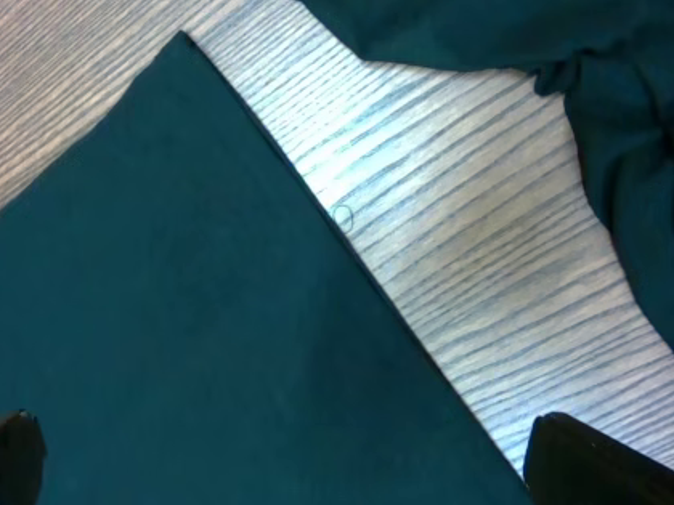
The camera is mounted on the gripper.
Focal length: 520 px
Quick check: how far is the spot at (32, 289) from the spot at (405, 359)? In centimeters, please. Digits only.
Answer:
23.0
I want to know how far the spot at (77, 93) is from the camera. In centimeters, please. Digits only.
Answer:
28.9
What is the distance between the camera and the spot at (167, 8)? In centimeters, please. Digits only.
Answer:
27.6
